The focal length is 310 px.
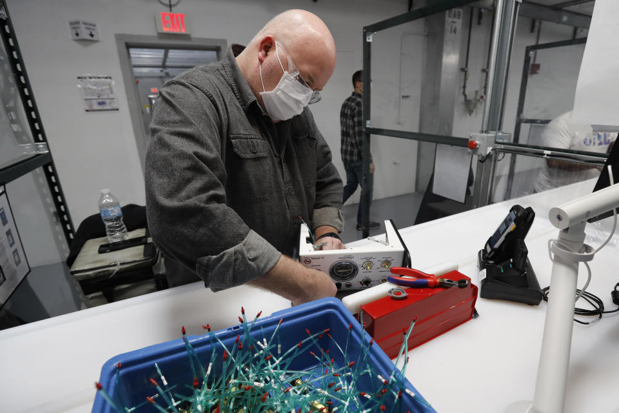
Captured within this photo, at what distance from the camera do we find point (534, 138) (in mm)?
2512

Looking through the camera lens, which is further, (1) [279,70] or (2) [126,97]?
(2) [126,97]

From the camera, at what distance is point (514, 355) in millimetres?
564

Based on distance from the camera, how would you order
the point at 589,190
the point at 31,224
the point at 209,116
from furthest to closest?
the point at 31,224 > the point at 589,190 > the point at 209,116

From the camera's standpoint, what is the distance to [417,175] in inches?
158

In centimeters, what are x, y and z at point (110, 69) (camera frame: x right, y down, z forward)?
(-156, -108, 240)

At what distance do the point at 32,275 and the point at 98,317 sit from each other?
2.33 m

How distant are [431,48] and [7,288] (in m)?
3.94

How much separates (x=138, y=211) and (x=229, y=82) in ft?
3.77

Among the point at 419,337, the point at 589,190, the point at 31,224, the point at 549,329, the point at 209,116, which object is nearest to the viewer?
the point at 549,329

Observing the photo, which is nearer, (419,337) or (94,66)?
(419,337)

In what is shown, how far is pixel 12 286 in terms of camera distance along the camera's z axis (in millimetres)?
1178

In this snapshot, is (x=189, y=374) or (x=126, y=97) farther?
(x=126, y=97)

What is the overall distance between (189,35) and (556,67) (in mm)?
3482

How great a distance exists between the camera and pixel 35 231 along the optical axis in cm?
229

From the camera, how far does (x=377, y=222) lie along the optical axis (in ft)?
11.1

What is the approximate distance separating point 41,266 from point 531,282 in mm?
3125

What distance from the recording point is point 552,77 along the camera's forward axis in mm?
3068

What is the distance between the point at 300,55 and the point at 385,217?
2.96m

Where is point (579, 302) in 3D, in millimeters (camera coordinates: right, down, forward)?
(629, 223, 711)

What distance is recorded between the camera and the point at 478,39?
3.52m

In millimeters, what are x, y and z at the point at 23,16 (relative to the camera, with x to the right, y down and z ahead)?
(-1966, -1306, 2104)

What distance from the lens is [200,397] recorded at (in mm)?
384
